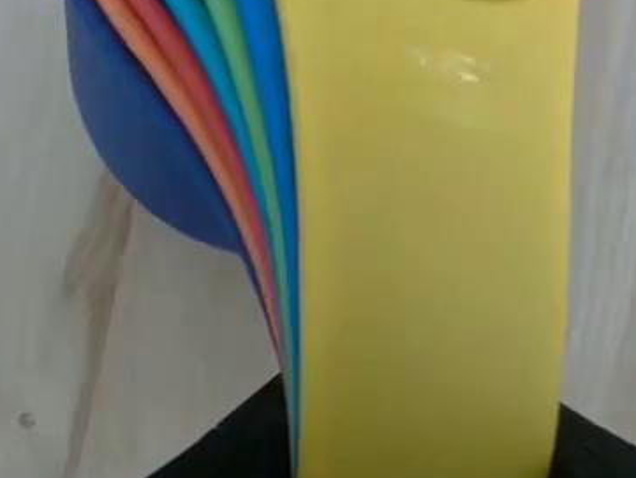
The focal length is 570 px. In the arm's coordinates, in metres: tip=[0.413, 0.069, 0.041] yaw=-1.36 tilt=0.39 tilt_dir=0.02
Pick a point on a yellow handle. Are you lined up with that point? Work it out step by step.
Yellow handle: pixel (427, 365)
Going straight down, the gripper lands at: (377, 379)
Gap right in the picture ~ -0.003 m
Gap up in the picture ~ 0.008 m
Picture right, in the arm's axes = (cos(yaw), sin(yaw)) = (cos(-1.36), sin(-1.36)) = (0.209, -0.978)
Picture up, in the arm's axes = (-sin(yaw), cos(yaw)) = (0.978, 0.209)
Move = gap right * picture right + gap up * picture up = -0.003 * (0.209, -0.978) + 0.008 * (0.978, 0.209) = (0.007, 0.005) m
Goal = tip + move = (0.413, 0.069) + (0.007, 0.005) = (0.420, 0.074) m
Length of the move = sqrt(0.007**2 + 0.005**2) = 0.009 m
Lined up (within 0.02 m)? 0.009 < 0.02, so yes
